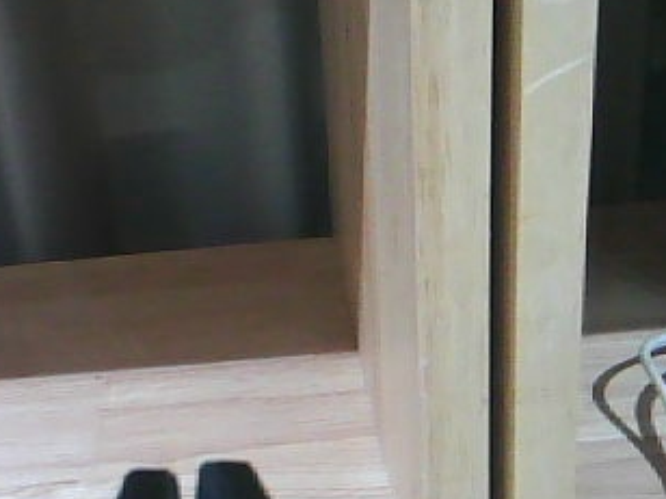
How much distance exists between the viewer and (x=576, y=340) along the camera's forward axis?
28.6cm

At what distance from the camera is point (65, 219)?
2.125ft

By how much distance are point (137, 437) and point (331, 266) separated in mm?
169

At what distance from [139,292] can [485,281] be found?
30.7cm

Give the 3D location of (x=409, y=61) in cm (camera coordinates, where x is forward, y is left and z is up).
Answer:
(24.9, -1.7, 4.3)

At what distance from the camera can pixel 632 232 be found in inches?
22.57

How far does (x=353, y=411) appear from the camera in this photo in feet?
1.426

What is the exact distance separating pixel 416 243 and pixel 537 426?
0.212 ft

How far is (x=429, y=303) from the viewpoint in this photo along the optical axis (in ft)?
0.887

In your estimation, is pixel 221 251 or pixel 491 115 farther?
pixel 221 251

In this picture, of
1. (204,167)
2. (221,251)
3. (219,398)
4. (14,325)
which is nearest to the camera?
(219,398)

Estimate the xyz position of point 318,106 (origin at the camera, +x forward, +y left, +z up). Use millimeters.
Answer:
(626, 8, 82)

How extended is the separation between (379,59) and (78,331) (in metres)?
0.262

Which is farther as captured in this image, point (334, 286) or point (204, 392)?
point (334, 286)

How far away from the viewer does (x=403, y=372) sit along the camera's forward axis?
31.9 cm

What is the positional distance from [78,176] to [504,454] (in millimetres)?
409

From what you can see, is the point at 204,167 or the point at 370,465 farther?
the point at 204,167

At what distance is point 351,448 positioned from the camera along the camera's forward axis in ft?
1.363

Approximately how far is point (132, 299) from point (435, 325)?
29.7 centimetres

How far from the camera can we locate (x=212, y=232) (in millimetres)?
650

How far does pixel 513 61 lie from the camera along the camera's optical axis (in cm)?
25.4

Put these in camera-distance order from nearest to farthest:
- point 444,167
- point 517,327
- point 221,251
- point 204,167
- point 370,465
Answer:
point 444,167
point 517,327
point 370,465
point 221,251
point 204,167

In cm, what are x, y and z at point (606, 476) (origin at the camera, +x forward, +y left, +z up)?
(39.5, -9.5, -8.0)
